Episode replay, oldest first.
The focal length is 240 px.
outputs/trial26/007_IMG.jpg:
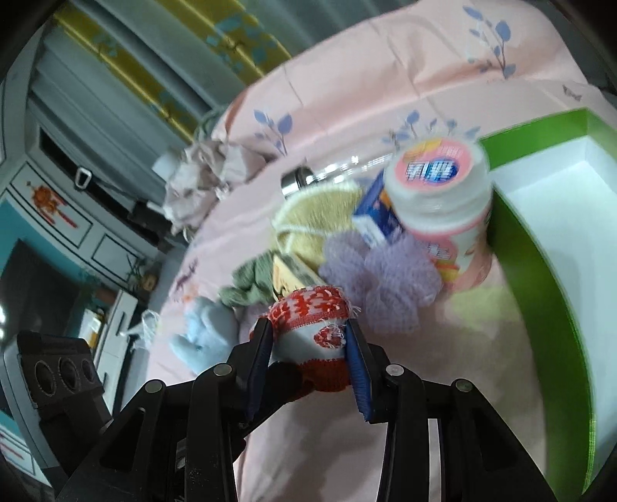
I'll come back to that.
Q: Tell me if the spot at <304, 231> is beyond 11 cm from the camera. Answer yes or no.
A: yes
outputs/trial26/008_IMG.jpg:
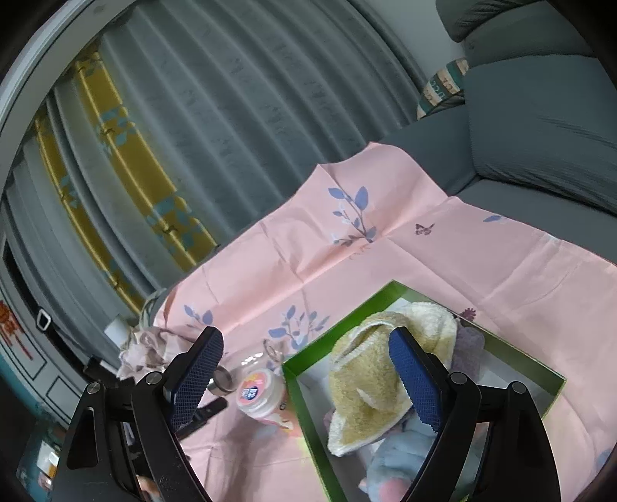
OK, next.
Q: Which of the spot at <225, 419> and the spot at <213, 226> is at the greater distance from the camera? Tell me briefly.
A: Looks like the spot at <213, 226>.
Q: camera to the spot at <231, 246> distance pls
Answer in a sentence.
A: It's 70.6 cm away.
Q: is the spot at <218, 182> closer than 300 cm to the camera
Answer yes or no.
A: yes
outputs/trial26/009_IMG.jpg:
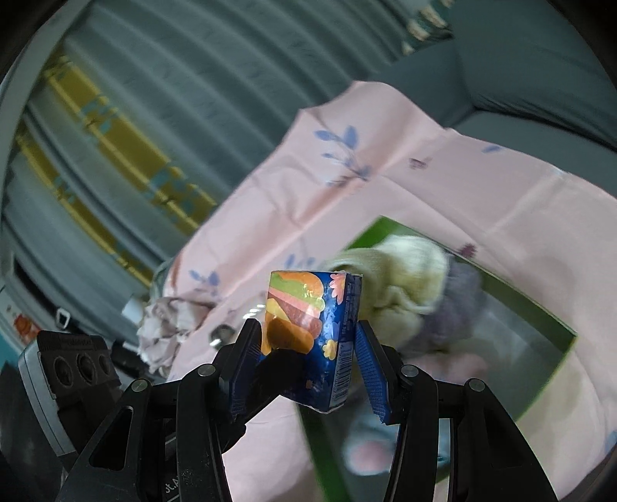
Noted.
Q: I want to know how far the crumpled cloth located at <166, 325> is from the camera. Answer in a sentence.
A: The depth is 70.5 cm.
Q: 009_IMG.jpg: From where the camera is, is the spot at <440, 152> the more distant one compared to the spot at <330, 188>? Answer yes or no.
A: no
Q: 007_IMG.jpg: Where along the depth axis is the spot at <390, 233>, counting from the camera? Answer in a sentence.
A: The spot at <390, 233> sits about 19.4 cm away.
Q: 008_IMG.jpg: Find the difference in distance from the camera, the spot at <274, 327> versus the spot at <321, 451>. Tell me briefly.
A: About 36.5 cm.
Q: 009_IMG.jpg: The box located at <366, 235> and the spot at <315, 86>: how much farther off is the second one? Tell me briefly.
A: Close to 53.7 cm.
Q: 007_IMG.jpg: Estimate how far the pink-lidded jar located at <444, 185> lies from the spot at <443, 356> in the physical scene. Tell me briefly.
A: Estimated: 11.8 cm.
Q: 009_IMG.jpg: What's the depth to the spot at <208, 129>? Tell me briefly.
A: Roughly 87.8 cm.
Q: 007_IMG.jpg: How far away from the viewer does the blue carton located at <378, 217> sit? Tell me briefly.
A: Looks like 18.8 cm.
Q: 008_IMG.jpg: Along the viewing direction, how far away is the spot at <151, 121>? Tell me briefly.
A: 82.7 cm, roughly.
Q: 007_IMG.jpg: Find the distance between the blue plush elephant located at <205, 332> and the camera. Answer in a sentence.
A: I'd say 24.1 cm.
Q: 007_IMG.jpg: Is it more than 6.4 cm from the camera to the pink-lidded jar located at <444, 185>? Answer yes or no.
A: yes
